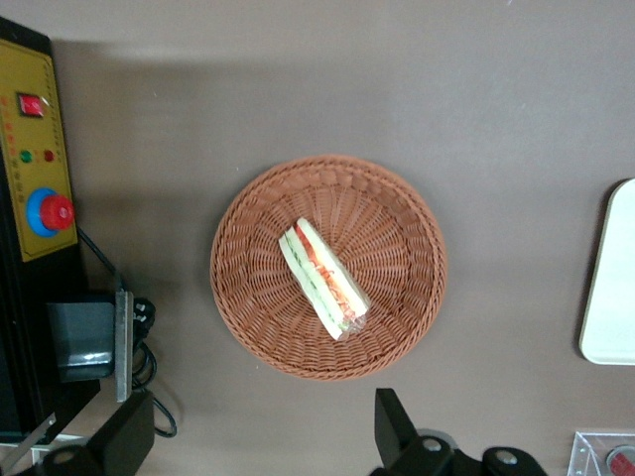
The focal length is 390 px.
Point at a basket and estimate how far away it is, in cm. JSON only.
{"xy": [375, 222], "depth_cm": 50.9}
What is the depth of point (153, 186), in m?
0.518
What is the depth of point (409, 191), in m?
0.457
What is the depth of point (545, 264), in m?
0.530
